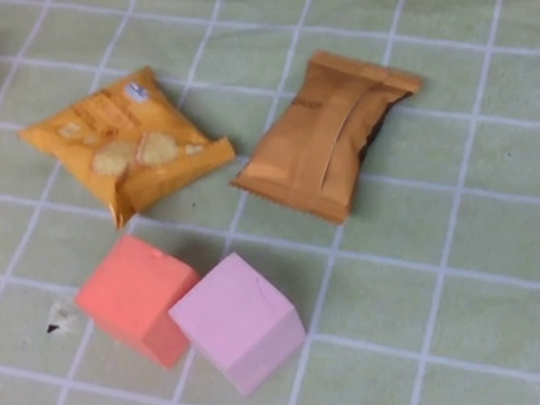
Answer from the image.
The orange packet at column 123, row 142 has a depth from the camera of 40.0cm.
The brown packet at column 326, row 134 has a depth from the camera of 38.1cm.
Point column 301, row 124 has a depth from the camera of 38.8cm.
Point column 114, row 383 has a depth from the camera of 36.5cm.
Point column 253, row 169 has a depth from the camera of 39.0cm.
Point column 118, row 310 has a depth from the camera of 34.2cm.
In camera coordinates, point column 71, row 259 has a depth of 39.8cm.
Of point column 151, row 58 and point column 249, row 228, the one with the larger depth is point column 151, row 58.
